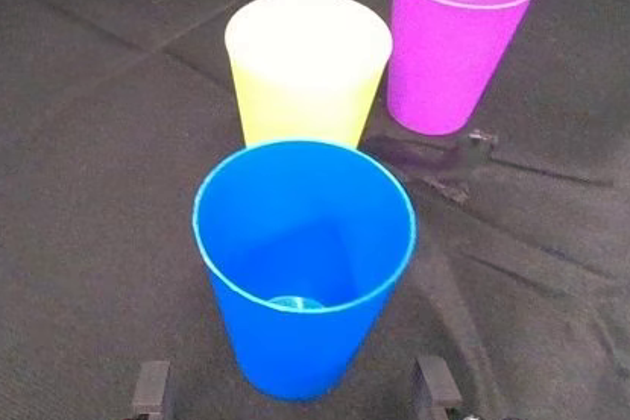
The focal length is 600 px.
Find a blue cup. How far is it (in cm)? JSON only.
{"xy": [304, 225], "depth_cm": 21.8}
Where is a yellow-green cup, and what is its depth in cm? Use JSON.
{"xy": [307, 50], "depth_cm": 25.3}
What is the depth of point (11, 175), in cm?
29.4
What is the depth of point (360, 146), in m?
0.31
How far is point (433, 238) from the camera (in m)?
0.27
